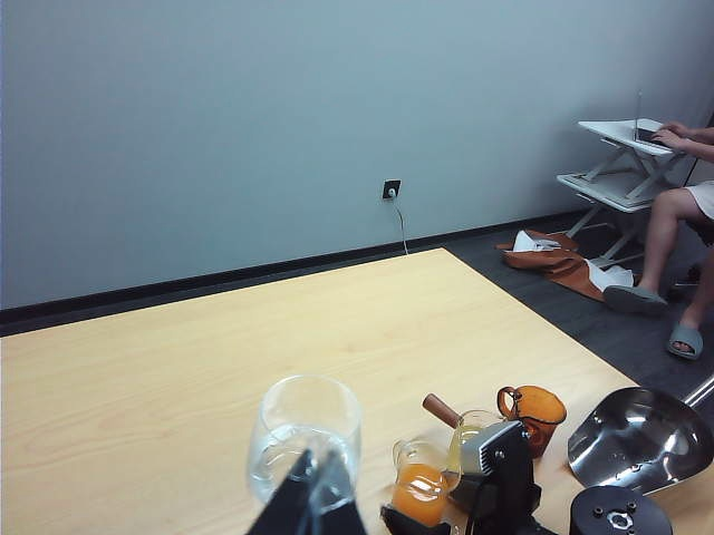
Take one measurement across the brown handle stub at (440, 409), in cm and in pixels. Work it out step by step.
True span ≈ 4.4 cm
Opposite edges: (424, 398), (458, 422)
Span in pixels = sqrt((458 - 424)^2 + (422 - 398)^2) = 42 px
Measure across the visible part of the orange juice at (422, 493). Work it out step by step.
True span ≈ 4.9 cm
Opposite edges: (395, 484), (446, 501)
Span in pixels = sqrt((446 - 395)^2 + (501 - 484)^2) = 54 px
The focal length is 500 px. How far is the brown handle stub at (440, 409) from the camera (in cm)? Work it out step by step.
Depth = focal length * true span / span in pixels = 500 * 4.4 / 42 = 52.4 cm
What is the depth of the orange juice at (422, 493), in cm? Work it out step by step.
Depth = focal length * true span / span in pixels = 500 * 4.9 / 54 = 45.4 cm
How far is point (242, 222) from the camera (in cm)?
210.5
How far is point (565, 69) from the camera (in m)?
2.691
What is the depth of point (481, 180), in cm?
280.8
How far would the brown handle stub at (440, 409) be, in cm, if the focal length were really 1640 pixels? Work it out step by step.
Depth = focal length * true span / span in pixels = 1640 * 4.4 / 42 = 171.8 cm
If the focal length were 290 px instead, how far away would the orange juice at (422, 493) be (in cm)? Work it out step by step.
Depth = focal length * true span / span in pixels = 290 * 4.9 / 54 = 26.3 cm
